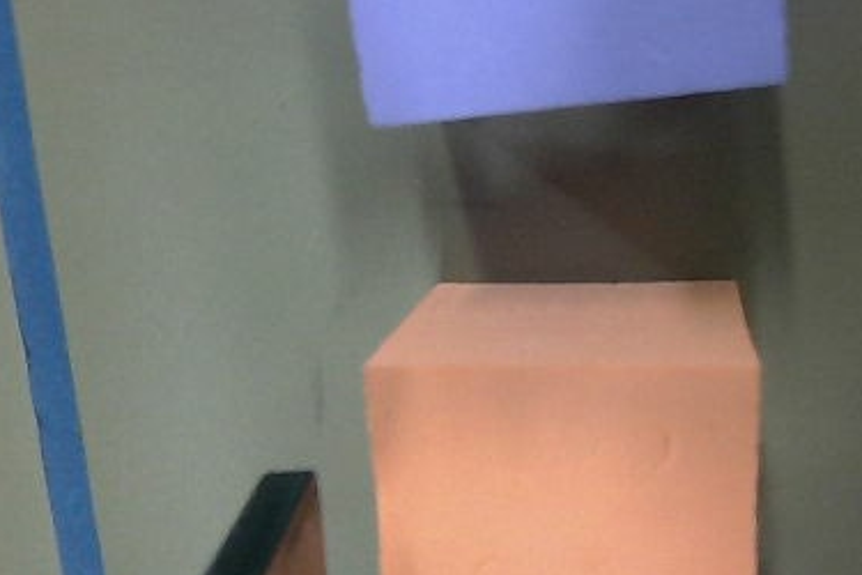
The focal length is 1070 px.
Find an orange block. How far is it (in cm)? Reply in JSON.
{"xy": [564, 428], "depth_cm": 15.6}
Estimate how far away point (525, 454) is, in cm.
15.6
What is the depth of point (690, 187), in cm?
21.3
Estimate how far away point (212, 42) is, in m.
0.220
